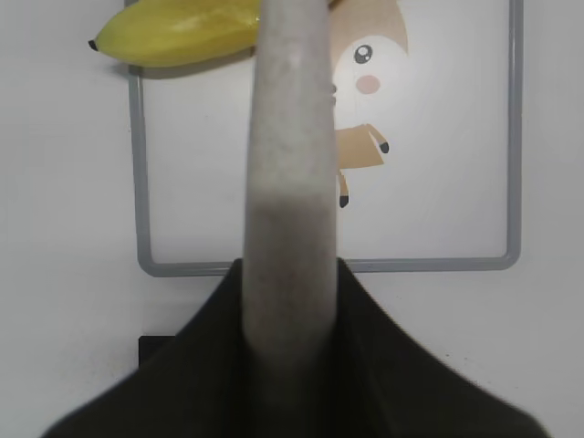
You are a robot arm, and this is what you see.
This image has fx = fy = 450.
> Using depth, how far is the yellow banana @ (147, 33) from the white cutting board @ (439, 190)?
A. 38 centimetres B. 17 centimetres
B. 17 centimetres
